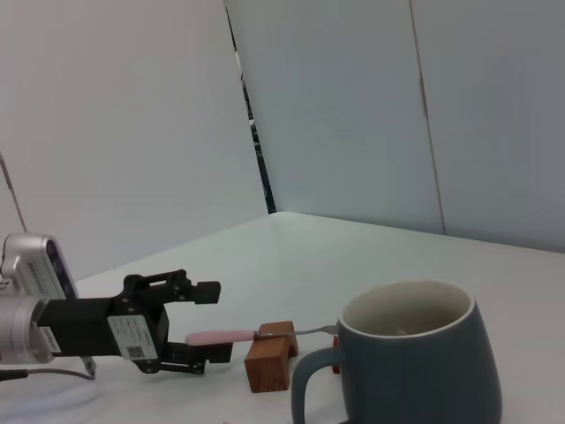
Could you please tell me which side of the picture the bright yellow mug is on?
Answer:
The mug is dark blue-grey, not yellow; it's on the right.
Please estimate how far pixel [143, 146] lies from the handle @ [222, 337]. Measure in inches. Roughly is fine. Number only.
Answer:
21
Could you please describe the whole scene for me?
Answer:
A dark blue-grey mug stands in the foreground on a white surface, with a reddish-brown wooden block and a pink-handled utensil with a thin metal shaft beside it. On the left, a robot arm with a black gripper reaches in towards them. Plain pale panels form the background.
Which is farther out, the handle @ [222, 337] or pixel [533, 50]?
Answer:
pixel [533, 50]
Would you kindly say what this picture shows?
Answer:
It shows a robot arm with a black gripper near a pink-handled utensil, a wooden block and a dark mug on a white table.
